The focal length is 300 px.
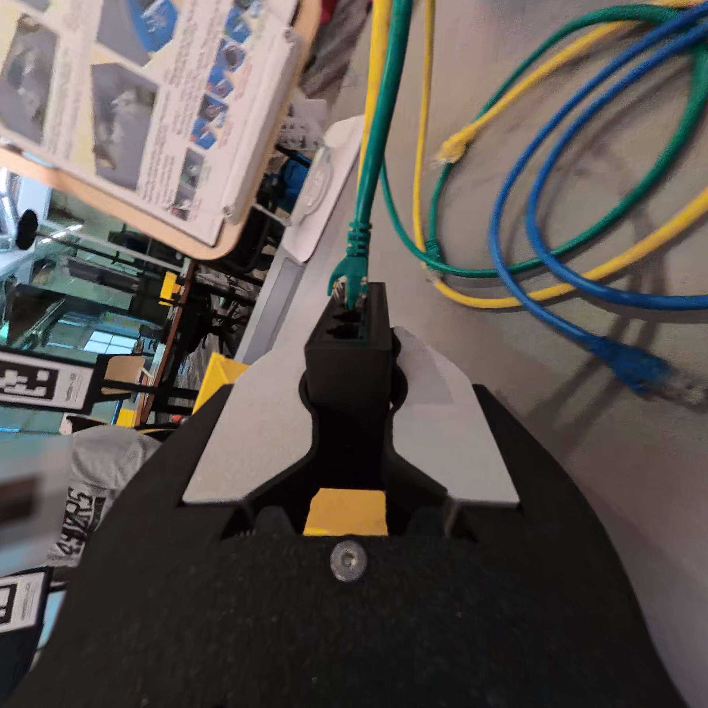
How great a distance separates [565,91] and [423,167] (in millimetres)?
122

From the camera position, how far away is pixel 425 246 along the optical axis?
0.854 feet

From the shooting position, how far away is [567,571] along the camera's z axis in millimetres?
51

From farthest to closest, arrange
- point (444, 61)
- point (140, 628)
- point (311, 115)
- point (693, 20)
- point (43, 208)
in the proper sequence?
1. point (43, 208)
2. point (311, 115)
3. point (444, 61)
4. point (693, 20)
5. point (140, 628)

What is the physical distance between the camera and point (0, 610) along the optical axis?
106.1cm

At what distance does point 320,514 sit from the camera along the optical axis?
0.176 m

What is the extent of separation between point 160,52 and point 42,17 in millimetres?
139

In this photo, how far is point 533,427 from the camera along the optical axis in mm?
167

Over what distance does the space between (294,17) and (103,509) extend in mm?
1235

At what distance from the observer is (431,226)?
0.835 ft

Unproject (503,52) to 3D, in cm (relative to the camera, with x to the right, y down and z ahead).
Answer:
(12.5, -25.2, 24.8)

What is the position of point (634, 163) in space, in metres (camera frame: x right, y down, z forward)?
(0.149, -0.101, 0.158)

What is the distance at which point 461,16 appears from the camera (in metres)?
0.306

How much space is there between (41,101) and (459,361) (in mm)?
560

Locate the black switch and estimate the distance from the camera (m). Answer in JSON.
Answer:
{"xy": [350, 367], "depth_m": 0.083}

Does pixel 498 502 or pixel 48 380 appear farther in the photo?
pixel 48 380

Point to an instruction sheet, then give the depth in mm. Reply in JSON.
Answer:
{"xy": [134, 115], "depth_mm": 350}

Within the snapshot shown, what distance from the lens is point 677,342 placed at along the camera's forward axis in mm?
130

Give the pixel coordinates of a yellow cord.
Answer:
(373, 96)

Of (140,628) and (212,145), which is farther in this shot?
(212,145)

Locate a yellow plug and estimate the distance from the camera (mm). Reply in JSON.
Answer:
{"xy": [455, 145], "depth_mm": 247}
